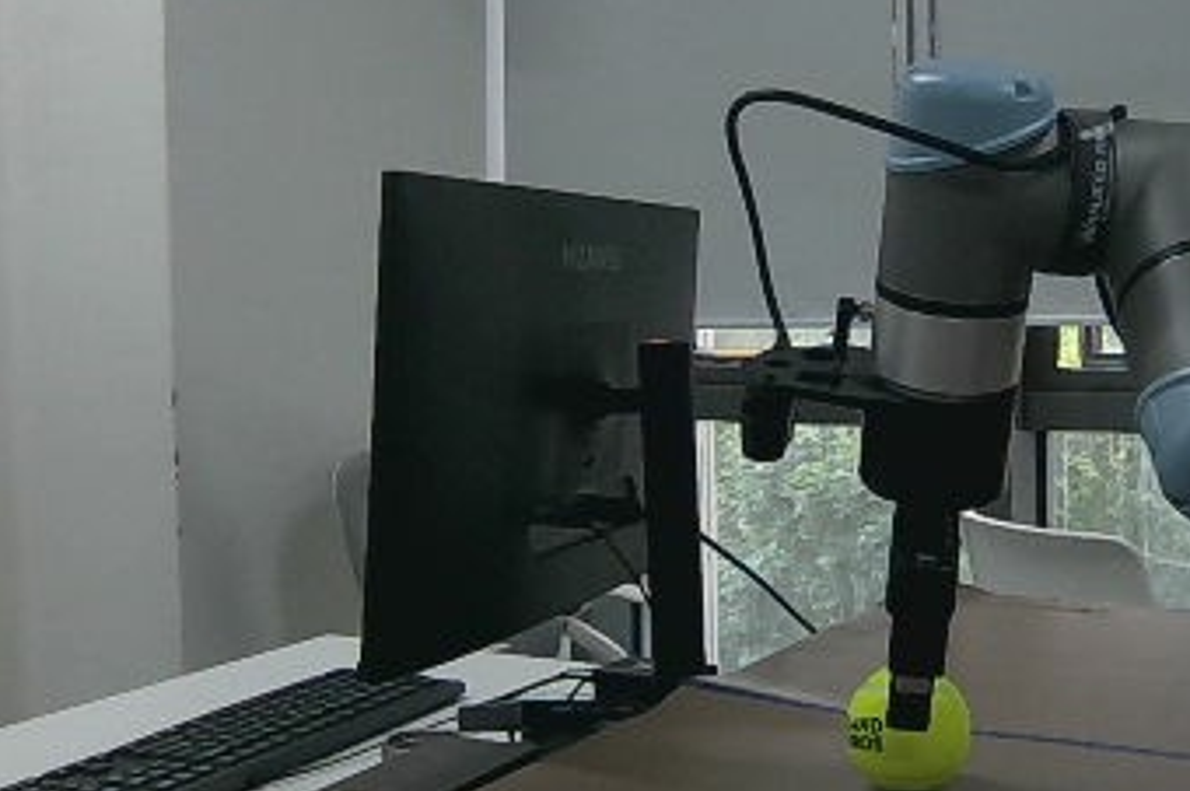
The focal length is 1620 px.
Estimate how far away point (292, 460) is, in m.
2.460
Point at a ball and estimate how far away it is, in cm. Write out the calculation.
Location: (911, 761)
Endpoints: (848, 731), (971, 731)
Span in the image = 971 - 848 = 123 px
Actual span ≈ 6.6 cm
Distance = focal length × actual span / span in the image = 1620 × 6.6 / 123 = 86.9 cm
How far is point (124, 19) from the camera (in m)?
2.262
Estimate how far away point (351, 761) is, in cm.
127.4
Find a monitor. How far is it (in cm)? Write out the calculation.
Location: (537, 313)
Endpoints: (531, 627), (547, 189)
Span in the image = √((547 - 531)² + (627 - 189)²) = 438 px
Actual span ≈ 31.4 cm
Distance = focal length × actual span / span in the image = 1620 × 31.4 / 438 = 116.1 cm
